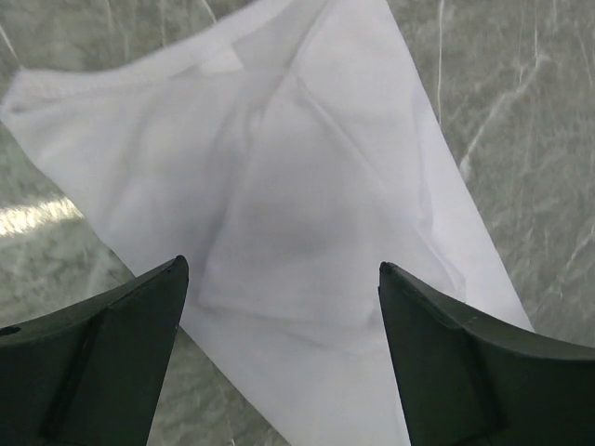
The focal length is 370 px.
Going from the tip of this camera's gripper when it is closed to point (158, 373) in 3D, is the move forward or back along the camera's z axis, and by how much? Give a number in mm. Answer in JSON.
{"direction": "back", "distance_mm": 29}

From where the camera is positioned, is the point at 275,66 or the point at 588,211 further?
the point at 588,211

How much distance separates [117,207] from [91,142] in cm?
3.4

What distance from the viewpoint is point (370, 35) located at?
9.66 inches

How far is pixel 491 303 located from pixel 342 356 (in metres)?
0.15

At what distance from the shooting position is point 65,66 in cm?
17.3

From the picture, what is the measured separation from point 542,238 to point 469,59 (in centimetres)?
18.1

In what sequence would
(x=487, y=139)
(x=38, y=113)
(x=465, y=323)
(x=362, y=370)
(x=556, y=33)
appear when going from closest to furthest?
(x=465, y=323) → (x=38, y=113) → (x=362, y=370) → (x=487, y=139) → (x=556, y=33)

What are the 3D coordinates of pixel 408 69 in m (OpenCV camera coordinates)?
(0.081, -0.113, 0.261)

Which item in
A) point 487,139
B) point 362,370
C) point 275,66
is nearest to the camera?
point 275,66

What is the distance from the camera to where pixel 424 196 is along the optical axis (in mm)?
274

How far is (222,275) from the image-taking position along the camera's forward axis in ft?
0.69

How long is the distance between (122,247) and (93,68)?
9.0cm

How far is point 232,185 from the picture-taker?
21.1 centimetres

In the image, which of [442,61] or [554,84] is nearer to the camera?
[442,61]

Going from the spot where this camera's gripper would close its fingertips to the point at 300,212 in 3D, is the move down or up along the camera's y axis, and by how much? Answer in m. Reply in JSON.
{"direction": "up", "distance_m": 0.026}

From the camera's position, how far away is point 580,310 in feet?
1.23

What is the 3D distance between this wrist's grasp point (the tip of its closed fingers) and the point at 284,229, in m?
0.08

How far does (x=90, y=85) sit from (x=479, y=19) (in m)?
0.29

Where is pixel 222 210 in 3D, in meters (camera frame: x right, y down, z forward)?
(-0.042, -0.009, 0.209)

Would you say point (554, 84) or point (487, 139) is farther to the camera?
point (554, 84)

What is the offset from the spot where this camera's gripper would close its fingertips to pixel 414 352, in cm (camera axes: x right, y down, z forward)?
(4.0, 1.9, -4.5)

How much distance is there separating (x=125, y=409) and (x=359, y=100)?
0.22 m

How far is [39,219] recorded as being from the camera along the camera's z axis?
0.17 meters

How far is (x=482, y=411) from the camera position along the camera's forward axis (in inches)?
2.60

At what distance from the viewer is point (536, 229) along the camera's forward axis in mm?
336

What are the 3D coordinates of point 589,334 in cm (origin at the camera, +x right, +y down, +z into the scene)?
(31.4, 11.6, 38.5)
